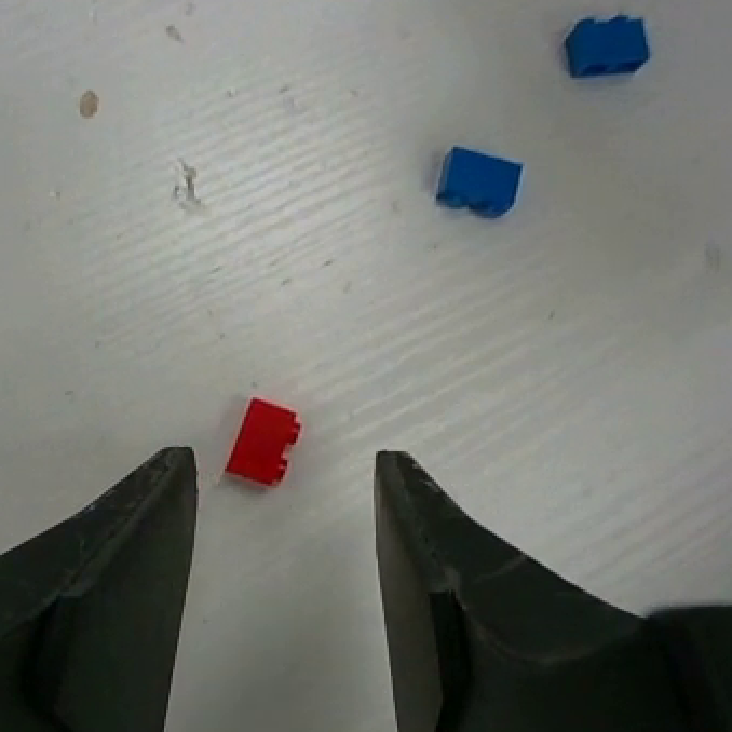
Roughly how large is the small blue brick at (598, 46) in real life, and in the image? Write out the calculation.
Real span ≈ 1.8 cm
Opposite edges: (566, 49), (646, 43)
Span in pixels = √((646 - 566)² + (49 - 43)²) = 80 px
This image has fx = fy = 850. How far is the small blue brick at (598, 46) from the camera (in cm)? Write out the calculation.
Distance = focal length · real span / span in pixels = 850 · 1.8 / 80 = 19.1 cm
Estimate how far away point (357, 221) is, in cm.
18.3
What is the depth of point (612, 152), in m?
0.19
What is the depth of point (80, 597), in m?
0.08
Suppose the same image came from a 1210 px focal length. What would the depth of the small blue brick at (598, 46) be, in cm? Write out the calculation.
Distance = focal length · real span / span in pixels = 1210 · 1.8 / 80 = 27.2 cm
